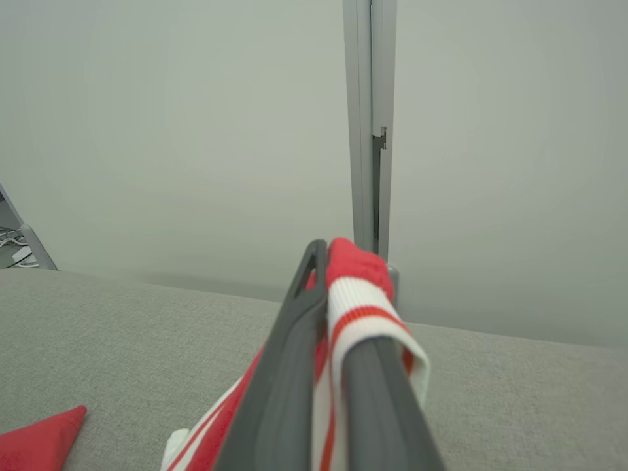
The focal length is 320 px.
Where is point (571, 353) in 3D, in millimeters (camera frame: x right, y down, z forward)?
(252, 116, 294)

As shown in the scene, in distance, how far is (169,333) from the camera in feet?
1.178

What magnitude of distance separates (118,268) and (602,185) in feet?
3.630

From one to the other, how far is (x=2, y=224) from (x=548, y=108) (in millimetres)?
2472

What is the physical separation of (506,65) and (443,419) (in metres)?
0.421

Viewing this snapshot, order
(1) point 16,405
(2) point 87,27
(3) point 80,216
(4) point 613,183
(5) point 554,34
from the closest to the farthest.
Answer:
(1) point 16,405 → (5) point 554,34 → (4) point 613,183 → (2) point 87,27 → (3) point 80,216

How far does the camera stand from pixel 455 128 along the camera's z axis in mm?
453

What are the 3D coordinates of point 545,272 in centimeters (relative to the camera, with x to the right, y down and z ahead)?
(39.0, 6.2, 51.4)

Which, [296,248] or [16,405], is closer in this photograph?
[16,405]

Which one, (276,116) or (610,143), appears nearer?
(610,143)

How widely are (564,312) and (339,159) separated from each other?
48.4 centimetres

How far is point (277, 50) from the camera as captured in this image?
0.484 meters

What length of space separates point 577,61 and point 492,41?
106mm

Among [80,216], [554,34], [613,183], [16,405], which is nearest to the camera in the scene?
[16,405]

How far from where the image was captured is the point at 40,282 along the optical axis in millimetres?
491

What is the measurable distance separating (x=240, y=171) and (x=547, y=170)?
51.2cm

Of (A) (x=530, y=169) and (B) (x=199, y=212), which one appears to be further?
(B) (x=199, y=212)

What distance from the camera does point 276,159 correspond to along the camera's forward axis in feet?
1.909

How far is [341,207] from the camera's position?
0.585m

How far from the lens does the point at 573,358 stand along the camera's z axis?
28.7 centimetres

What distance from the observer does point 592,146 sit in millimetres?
401

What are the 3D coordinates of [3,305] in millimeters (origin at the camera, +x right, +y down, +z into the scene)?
(-421, 95, 442)

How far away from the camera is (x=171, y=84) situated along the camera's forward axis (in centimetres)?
57.6
